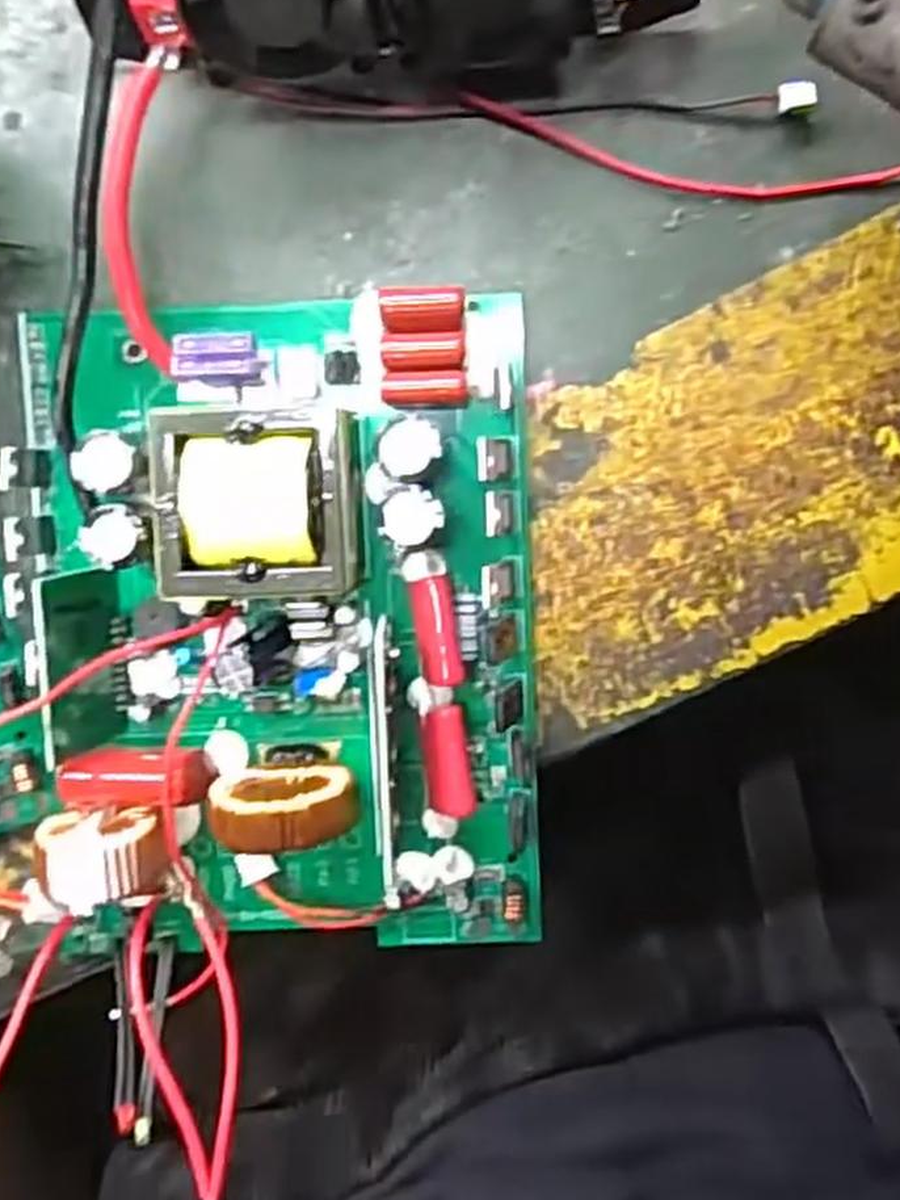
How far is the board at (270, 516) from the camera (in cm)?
24.8
